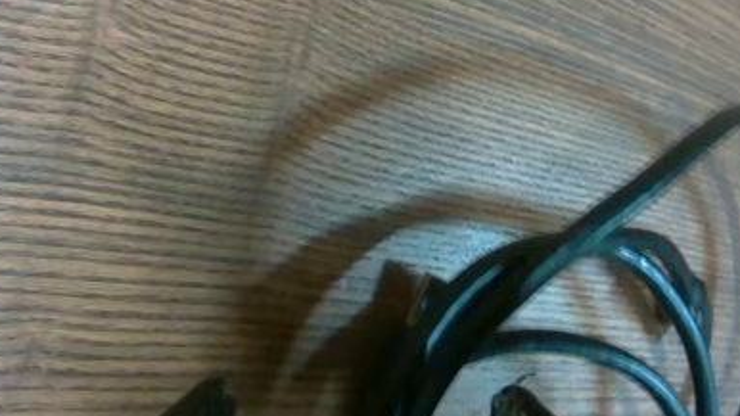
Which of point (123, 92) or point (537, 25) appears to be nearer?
point (123, 92)

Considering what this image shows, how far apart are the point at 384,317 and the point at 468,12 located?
0.07m

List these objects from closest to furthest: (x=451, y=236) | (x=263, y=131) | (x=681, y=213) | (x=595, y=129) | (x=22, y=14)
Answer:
1. (x=22, y=14)
2. (x=263, y=131)
3. (x=451, y=236)
4. (x=595, y=129)
5. (x=681, y=213)

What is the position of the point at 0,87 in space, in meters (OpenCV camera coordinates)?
(-0.059, -0.019, 0.098)

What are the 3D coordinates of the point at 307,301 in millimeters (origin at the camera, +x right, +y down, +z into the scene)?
(-13, 20, 131)

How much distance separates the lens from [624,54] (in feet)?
0.56

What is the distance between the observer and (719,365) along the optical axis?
0.21 m

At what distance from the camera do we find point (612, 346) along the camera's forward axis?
0.17 meters

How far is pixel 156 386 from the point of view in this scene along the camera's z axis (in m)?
0.12

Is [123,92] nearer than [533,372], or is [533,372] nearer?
[123,92]

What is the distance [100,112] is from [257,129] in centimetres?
2.8

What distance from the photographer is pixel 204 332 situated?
0.396 feet

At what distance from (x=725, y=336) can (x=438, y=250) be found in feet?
0.43

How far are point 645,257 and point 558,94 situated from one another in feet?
0.18

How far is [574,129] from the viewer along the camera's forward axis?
164 mm

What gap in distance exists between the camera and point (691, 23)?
0.18 meters

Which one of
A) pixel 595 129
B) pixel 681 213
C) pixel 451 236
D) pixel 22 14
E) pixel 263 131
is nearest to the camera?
pixel 22 14

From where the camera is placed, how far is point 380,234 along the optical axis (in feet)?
0.45

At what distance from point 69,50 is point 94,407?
0.206 feet

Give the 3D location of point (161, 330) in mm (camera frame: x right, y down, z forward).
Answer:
(-39, 23, 117)

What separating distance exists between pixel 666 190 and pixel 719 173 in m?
0.03

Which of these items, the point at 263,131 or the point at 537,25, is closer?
the point at 263,131

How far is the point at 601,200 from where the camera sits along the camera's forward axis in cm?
17.3
